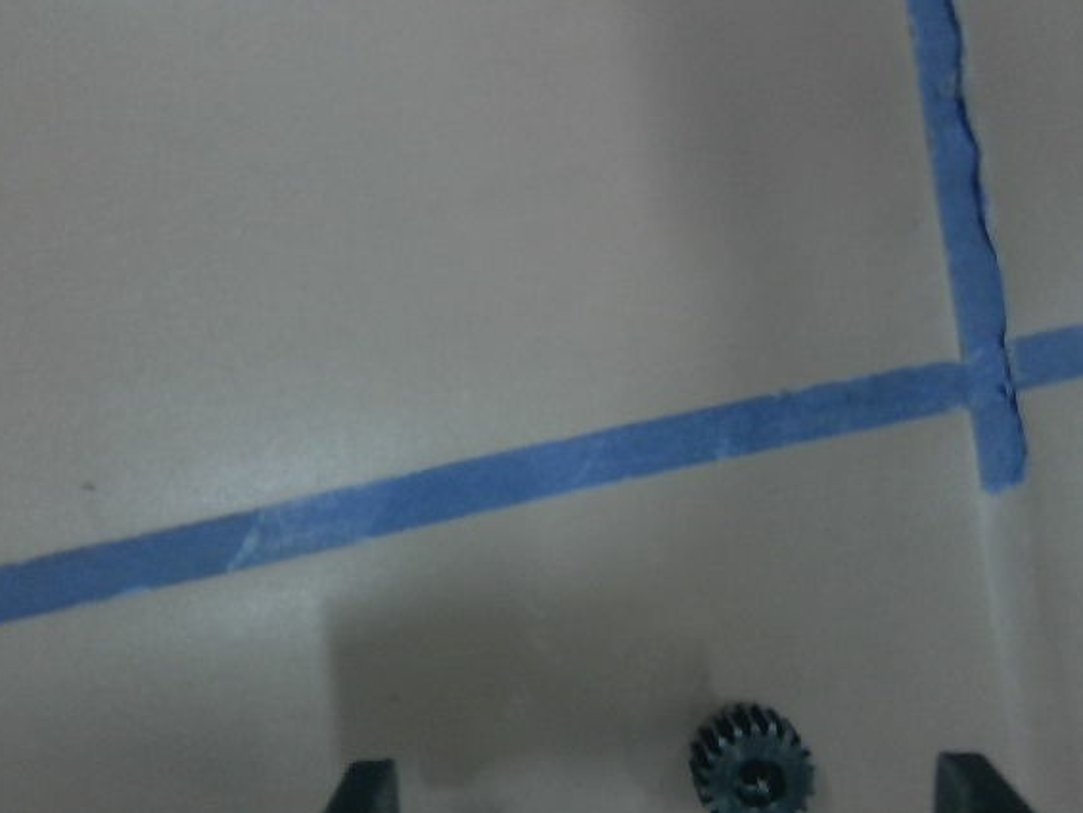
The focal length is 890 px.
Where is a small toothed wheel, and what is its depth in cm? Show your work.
Location: (750, 766)
Edges: (704, 803), (800, 739)
Span in the image = sqrt((800 - 704)^2 + (803 - 739)^2) = 115 px
Real span ≈ 2.2 cm
Distance = focal length * real span / span in the image = 890 * 2.2 / 115 = 17.0 cm
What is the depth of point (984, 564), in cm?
17.0
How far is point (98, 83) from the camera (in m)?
0.150
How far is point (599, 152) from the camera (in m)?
0.157
